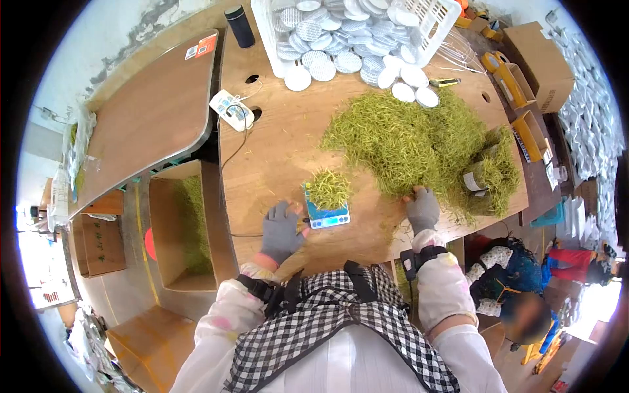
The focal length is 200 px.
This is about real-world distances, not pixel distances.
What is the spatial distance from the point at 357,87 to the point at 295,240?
0.503 metres

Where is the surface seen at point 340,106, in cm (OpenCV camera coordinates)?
(4.7, -28.8, 56.7)

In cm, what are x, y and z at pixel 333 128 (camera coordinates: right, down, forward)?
(2.4, -21.0, 55.5)

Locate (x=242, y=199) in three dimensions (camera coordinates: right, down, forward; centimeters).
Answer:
(-23.9, -0.5, 54.9)

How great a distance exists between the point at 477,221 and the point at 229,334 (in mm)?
778

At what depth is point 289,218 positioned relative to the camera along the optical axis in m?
0.456

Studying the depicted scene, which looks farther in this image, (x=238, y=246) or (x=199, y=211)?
(x=199, y=211)

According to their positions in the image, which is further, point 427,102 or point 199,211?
point 199,211

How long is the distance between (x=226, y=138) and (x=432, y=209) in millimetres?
631

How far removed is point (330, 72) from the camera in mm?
557

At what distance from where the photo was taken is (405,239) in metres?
0.552

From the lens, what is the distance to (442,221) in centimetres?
55.5

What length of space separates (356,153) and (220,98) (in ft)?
1.551

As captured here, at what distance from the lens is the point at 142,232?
4.060ft

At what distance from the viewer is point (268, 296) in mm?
378

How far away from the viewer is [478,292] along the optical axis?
2.954 ft

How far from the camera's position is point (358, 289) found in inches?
13.73

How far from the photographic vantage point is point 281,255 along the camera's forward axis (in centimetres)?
42.2

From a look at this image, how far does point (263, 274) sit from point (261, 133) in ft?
1.323

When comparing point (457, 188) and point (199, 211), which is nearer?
point (457, 188)

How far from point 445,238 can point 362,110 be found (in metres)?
0.472
